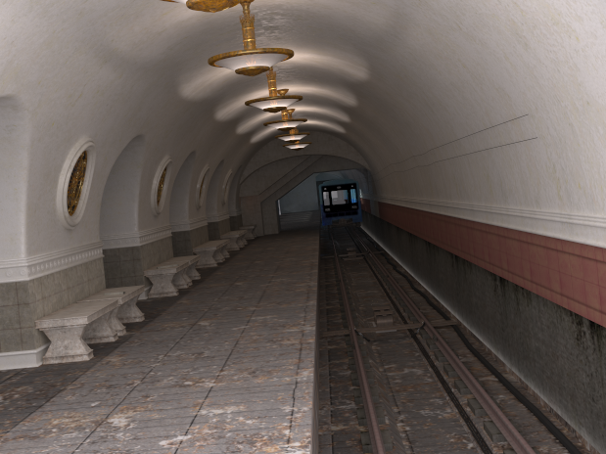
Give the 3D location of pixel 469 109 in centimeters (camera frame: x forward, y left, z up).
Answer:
(1070, -204, 145)

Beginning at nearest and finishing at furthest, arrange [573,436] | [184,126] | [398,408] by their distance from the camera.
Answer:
[573,436] → [398,408] → [184,126]

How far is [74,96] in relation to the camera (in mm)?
9889

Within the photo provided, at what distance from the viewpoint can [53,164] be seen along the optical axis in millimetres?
10290

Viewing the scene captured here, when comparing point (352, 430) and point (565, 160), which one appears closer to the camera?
point (565, 160)

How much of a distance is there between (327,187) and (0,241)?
37.5m

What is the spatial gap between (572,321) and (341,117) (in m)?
16.8

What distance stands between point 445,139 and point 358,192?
109ft

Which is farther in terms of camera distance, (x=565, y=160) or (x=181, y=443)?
(x=565, y=160)

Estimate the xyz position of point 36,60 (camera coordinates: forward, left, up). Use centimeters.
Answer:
(818, 255, 160)

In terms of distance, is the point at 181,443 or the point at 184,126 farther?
the point at 184,126

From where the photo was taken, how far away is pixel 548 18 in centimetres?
629

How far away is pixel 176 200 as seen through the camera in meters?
21.6

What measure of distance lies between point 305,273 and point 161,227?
313cm

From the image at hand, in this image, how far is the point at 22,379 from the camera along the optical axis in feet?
29.7

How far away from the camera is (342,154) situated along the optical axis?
112ft

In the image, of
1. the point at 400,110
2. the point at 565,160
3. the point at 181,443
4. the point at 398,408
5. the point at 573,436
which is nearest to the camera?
the point at 181,443

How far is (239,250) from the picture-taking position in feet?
89.2

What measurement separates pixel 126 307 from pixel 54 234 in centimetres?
235

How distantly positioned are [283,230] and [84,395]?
102 feet

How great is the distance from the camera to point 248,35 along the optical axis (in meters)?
9.93

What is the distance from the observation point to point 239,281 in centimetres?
1734

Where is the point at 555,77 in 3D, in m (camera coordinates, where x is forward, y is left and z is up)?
(6.98, -2.02, 1.20)
